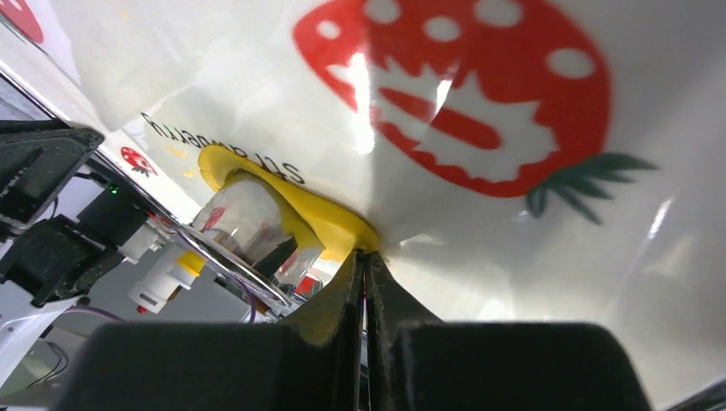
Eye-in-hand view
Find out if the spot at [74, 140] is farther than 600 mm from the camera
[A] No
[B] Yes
A
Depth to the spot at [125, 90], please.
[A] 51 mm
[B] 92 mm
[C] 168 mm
C
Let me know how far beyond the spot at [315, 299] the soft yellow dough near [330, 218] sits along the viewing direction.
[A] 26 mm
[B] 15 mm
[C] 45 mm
C
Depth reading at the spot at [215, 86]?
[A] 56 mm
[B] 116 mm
B
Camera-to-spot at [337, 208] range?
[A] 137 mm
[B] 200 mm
A
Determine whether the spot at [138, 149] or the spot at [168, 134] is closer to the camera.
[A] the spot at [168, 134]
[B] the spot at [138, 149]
A
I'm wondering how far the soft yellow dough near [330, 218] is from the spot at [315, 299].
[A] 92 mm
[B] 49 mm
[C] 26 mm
B
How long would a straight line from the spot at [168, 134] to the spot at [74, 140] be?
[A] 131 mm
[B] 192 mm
A
